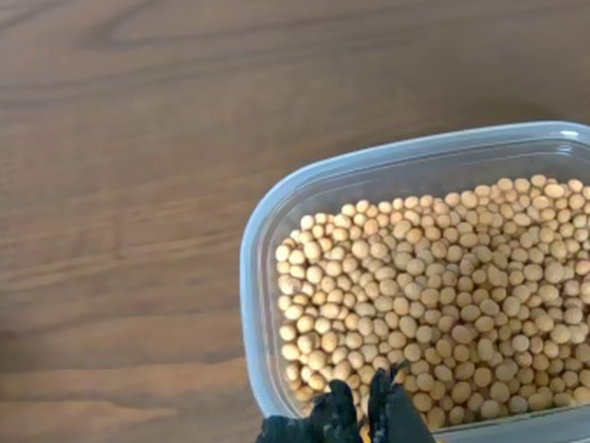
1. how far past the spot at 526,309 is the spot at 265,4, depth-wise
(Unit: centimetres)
16.5 cm
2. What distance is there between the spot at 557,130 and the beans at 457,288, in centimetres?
7.4 cm
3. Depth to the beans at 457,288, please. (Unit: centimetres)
21.4 cm
